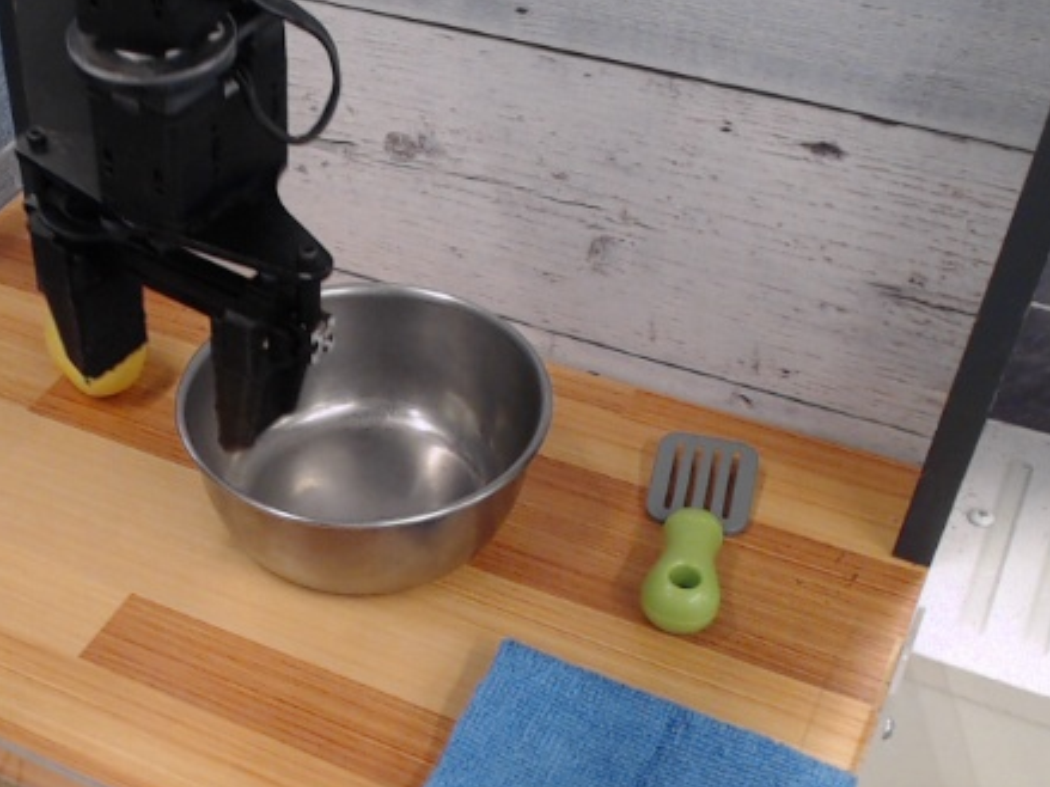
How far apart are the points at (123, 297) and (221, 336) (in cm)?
6.5
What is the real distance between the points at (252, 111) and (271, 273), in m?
0.041
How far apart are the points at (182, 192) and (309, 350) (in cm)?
5.0
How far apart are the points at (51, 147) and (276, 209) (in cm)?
6.8
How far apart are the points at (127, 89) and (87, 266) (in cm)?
7.9
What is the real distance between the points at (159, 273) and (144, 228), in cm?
2.2
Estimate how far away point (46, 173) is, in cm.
39.9
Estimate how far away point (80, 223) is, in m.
0.398
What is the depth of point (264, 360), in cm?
37.4
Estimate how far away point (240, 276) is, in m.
0.382
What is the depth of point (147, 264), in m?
0.389
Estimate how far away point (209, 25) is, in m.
0.339
